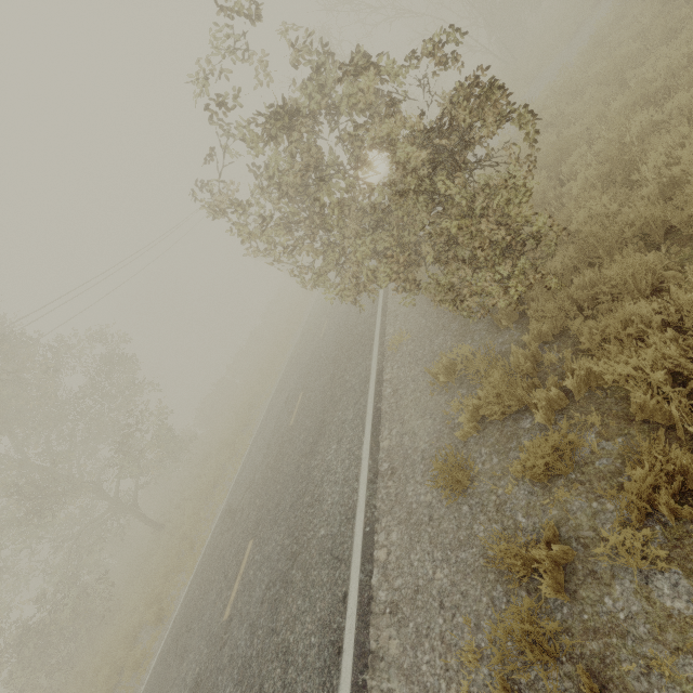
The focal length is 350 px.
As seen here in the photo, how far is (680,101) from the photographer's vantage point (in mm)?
5367

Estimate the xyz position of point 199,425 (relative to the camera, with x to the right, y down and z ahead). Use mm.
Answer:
(-11400, 6099, 26922)

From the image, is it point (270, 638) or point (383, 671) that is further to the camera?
point (270, 638)

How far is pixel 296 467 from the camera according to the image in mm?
8453

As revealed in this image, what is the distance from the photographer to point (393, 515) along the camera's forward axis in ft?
17.0

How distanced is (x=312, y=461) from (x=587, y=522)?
5.74 m

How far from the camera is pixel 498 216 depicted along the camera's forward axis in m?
4.70

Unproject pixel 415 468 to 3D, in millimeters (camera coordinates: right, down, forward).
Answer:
(1087, 1925, 5477)

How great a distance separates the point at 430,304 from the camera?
8.80m

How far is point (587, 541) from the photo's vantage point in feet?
10.2

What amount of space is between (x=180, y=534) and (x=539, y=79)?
23324 millimetres

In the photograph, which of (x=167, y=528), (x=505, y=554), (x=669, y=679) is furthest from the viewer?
(x=167, y=528)

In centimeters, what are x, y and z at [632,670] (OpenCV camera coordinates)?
(201, 227, 243)

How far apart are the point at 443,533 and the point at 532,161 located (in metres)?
4.78

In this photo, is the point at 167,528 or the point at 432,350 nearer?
the point at 432,350

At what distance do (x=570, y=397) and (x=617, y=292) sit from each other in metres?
1.79

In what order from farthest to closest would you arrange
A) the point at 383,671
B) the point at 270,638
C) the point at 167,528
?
the point at 167,528 > the point at 270,638 > the point at 383,671

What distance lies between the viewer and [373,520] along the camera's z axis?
540 cm

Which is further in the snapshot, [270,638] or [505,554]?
[270,638]

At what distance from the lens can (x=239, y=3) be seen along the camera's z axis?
492 cm

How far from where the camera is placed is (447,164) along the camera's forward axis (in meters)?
4.63

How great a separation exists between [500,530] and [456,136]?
5060mm

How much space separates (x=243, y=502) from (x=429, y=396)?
6.69 m
